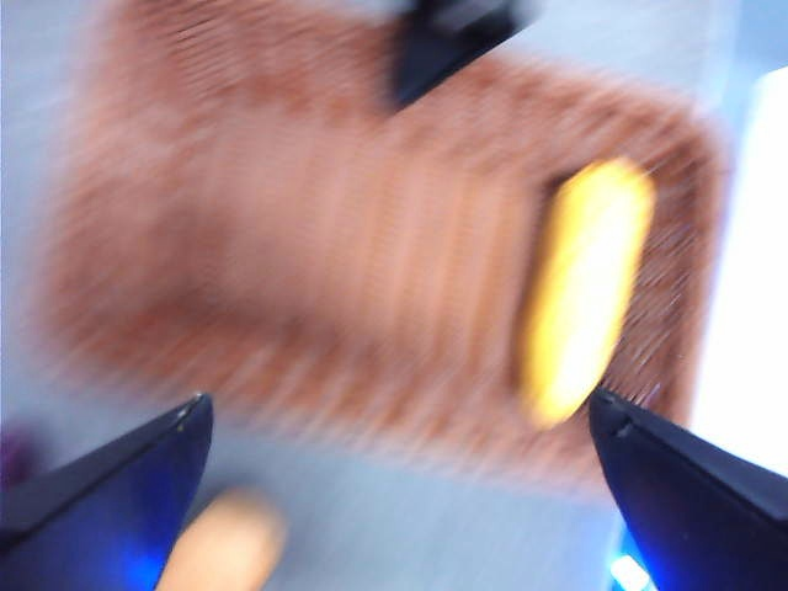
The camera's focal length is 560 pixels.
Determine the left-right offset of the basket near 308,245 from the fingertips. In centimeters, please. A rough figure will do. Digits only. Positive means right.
-6
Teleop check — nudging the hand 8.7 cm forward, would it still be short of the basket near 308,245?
yes
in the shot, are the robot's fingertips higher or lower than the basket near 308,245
lower
